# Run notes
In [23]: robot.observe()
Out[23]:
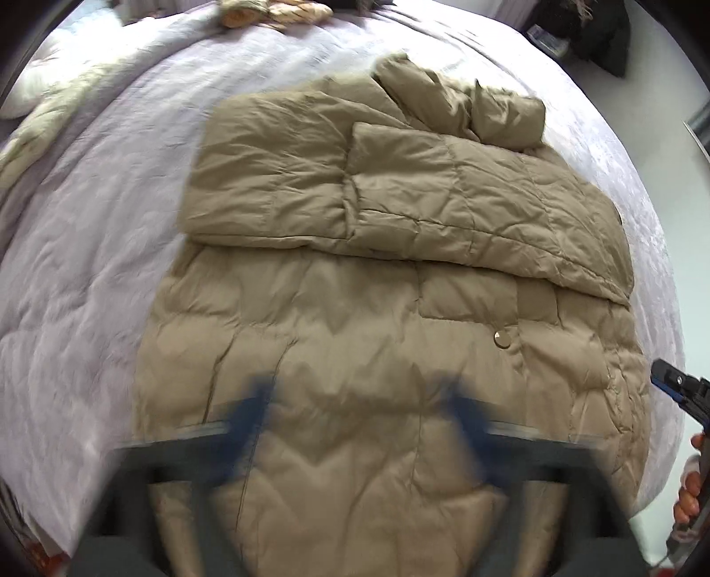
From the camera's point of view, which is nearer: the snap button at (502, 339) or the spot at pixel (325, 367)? the spot at pixel (325, 367)
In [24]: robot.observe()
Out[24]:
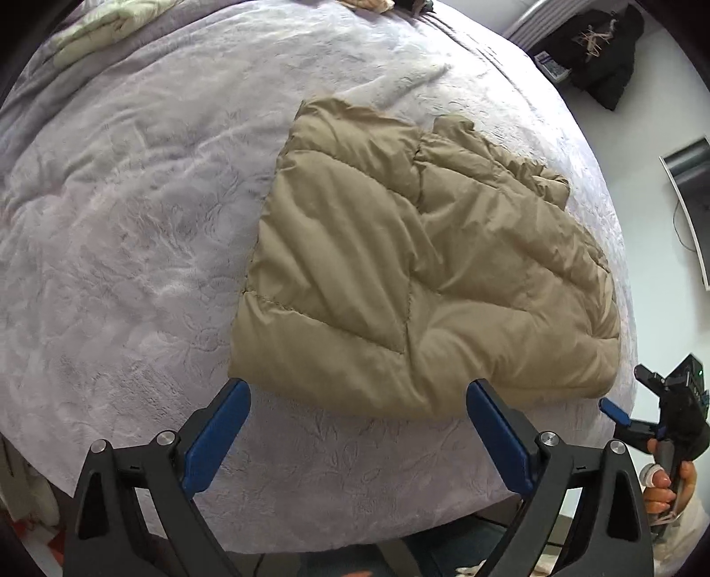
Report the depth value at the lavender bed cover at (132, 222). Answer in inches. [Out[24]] 7.2 in
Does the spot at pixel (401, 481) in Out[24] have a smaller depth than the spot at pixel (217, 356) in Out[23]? nope
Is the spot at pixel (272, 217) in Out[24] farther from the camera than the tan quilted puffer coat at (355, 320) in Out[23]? nope
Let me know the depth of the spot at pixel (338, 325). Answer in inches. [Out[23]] 7.3 in
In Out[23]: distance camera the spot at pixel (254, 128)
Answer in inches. 7.6 in
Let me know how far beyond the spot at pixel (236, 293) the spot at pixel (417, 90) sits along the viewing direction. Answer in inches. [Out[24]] 5.5 in
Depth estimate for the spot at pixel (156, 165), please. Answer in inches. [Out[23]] 9.2 in
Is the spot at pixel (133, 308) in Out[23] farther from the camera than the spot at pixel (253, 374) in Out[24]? yep
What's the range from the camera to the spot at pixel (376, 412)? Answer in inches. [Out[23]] 6.1 in
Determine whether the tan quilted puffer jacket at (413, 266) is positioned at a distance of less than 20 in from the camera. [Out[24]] yep
